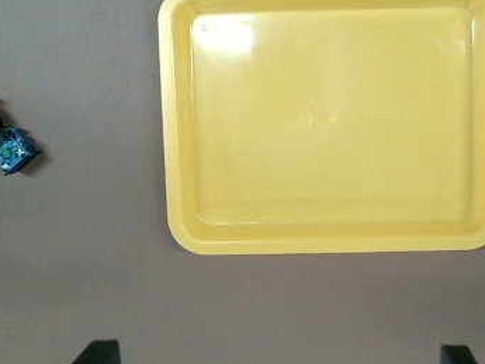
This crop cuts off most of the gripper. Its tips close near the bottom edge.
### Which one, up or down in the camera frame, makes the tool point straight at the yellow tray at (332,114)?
Up.

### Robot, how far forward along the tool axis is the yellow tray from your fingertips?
Approx. 0.400 m.

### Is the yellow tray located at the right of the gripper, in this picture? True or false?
True.

